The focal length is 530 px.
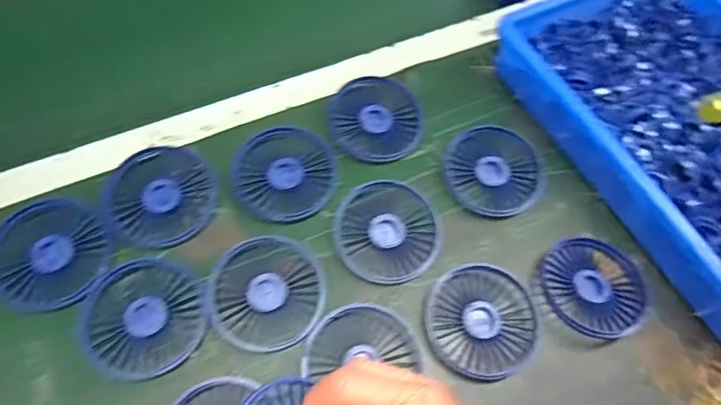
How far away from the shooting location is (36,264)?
41.5 centimetres

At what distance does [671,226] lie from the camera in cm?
41.7

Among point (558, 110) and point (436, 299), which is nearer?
point (436, 299)

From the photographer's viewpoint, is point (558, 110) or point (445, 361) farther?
point (558, 110)

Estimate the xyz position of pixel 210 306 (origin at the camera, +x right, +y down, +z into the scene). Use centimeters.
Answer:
(-11.5, 7.9, 40.7)

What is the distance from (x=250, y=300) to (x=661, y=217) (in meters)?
0.331

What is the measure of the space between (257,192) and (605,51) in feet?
1.219

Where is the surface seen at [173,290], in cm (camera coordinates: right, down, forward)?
(-14.5, 6.8, 41.1)

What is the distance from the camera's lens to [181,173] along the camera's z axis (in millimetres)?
456

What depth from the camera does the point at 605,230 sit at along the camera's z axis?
471 mm

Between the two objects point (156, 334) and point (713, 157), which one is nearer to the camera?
point (156, 334)

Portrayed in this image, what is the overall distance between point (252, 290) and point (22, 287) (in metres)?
0.173

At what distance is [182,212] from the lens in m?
0.447

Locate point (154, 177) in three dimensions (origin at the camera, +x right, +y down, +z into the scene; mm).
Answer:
(-175, -21, 450)

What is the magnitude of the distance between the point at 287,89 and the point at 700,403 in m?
0.447

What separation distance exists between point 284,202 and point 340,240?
0.194 feet

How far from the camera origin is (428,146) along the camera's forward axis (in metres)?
0.507

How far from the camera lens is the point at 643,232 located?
45.5cm

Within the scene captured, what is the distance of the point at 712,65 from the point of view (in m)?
0.516

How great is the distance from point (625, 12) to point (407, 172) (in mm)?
292

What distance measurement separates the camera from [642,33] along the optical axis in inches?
21.39
